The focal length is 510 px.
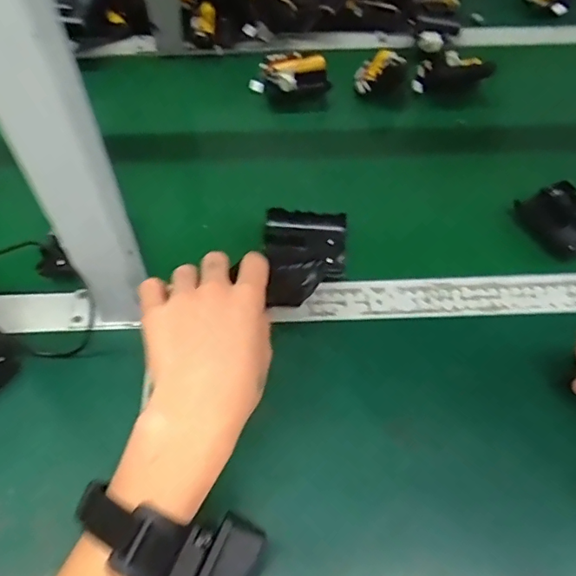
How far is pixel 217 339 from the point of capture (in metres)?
0.322

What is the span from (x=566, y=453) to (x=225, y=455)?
0.263m

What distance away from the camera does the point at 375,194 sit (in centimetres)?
69.8

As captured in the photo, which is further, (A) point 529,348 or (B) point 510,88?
(B) point 510,88

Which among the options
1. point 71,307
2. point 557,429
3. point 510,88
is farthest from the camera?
point 510,88

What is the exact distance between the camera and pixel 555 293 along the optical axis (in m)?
0.472

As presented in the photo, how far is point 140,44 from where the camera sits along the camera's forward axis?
0.688 meters

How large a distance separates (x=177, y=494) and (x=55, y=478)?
0.138m

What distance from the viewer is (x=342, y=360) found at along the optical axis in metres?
0.450

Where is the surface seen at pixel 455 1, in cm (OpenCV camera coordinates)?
(24.8, -42.4, 73.4)

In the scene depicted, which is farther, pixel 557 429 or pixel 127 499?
pixel 557 429

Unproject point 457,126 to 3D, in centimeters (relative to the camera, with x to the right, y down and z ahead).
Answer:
(22.1, -21.2, 65.9)

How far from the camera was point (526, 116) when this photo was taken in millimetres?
945

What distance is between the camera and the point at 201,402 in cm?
31.1

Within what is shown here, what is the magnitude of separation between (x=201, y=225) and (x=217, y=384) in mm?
241

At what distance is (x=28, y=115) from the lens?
27.0 centimetres

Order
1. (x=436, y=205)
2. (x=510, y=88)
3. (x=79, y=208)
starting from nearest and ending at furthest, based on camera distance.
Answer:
(x=79, y=208), (x=436, y=205), (x=510, y=88)

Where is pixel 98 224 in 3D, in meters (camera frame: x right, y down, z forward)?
(-0.131, -0.044, 0.346)

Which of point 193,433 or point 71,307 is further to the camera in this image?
point 71,307

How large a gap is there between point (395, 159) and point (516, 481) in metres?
0.391

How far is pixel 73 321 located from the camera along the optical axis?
44.2cm

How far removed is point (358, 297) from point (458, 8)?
20.67 inches

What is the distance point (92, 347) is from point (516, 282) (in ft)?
1.260
